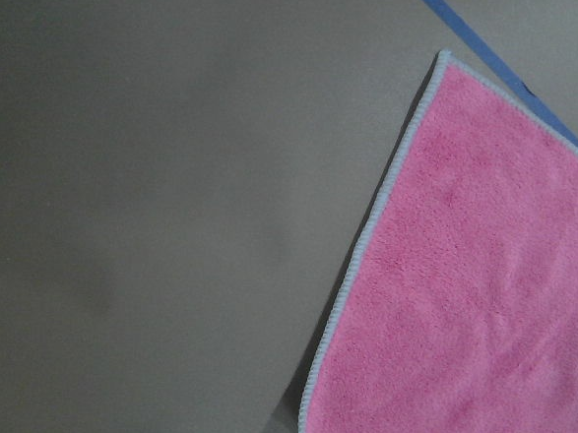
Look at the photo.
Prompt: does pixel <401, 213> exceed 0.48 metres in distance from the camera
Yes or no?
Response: no

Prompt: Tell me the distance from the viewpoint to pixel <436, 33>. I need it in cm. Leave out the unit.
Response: 27.1

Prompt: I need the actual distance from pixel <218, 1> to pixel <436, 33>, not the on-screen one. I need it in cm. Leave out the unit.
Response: 13.0

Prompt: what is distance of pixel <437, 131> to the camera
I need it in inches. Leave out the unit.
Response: 10.7

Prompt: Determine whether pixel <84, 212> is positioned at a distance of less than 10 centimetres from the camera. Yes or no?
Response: no

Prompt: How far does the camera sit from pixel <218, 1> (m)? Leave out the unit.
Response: 0.228

